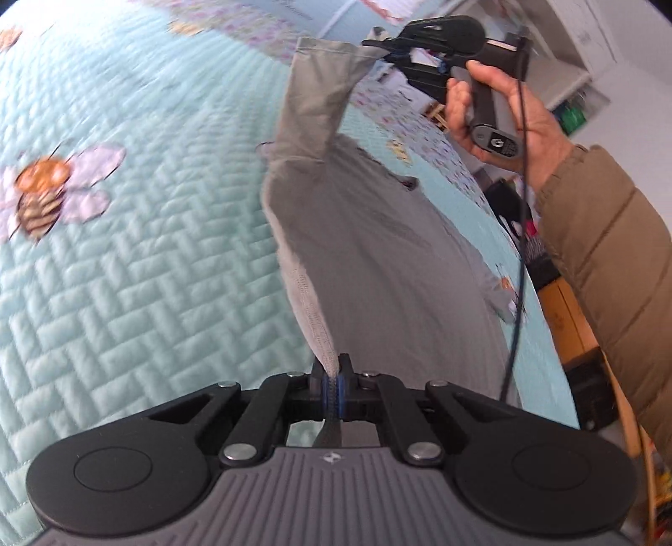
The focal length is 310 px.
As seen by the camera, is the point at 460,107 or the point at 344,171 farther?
the point at 344,171

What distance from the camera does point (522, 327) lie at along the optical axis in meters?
0.616

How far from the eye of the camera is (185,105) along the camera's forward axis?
29.4cm

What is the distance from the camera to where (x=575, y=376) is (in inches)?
45.88

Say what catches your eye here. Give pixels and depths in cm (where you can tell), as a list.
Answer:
- stitched bee (45, 193)
- grey t-shirt (378, 234): 38.0 cm
- brown puffy sleeve (605, 261)
- black cable (523, 210)

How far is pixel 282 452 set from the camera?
0.061 metres

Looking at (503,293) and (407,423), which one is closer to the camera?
(407,423)

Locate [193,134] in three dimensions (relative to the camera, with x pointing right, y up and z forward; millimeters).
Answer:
(-142, 156, 276)

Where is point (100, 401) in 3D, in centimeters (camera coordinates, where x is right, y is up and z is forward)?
(-12.0, -6.1, 12.1)

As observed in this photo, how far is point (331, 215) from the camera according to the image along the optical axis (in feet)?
1.102

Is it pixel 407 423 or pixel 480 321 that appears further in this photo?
pixel 480 321

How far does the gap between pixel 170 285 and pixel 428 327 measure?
0.268 metres

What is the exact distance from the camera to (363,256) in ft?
1.087

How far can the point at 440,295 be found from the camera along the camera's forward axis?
0.401 m

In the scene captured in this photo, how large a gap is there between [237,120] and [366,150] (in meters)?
0.293

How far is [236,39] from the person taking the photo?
0.561 metres

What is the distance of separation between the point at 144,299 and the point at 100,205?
3.31 inches

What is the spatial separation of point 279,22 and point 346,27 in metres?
1.051
